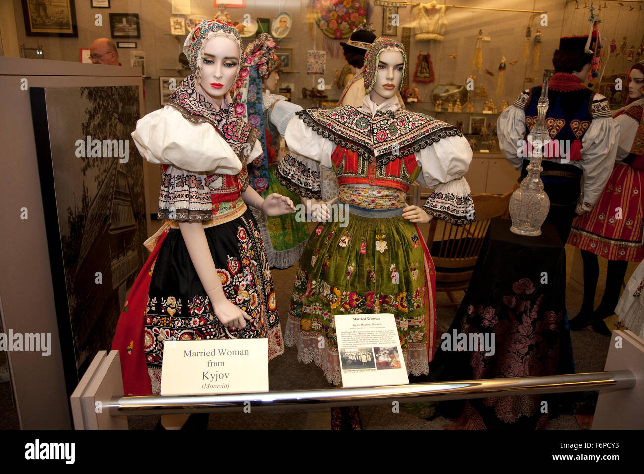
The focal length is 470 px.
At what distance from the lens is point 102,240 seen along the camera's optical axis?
7.46ft

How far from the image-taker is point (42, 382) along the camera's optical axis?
5.63 feet

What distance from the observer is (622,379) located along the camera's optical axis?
110cm

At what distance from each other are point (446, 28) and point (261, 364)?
5282 millimetres

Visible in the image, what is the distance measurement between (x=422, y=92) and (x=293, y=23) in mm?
1679

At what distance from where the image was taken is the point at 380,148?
5.23 feet

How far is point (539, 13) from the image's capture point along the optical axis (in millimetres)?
5395

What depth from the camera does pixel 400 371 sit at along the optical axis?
1046 millimetres

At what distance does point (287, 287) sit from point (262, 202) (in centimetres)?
211

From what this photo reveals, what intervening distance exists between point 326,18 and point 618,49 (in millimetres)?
3317

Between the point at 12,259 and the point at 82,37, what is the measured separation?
3.89m

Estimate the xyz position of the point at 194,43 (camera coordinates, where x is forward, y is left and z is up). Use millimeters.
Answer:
(1300, 353, 534)

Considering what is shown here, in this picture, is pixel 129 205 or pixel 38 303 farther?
pixel 129 205

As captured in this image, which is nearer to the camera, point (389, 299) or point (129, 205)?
point (389, 299)

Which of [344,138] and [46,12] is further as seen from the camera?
[46,12]

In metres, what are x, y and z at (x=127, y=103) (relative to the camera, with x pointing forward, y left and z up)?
(2.63, 1.09, 0.75)

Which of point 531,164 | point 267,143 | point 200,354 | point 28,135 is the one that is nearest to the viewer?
point 200,354

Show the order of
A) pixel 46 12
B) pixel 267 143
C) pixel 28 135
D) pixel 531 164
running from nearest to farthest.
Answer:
pixel 28 135
pixel 531 164
pixel 267 143
pixel 46 12

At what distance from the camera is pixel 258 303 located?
1493 millimetres

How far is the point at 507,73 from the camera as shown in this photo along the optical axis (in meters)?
5.59

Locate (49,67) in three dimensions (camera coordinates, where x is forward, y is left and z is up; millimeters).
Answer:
(1703, 988, 616)

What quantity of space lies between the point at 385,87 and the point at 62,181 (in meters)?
1.24

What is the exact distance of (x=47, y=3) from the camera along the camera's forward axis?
442 centimetres
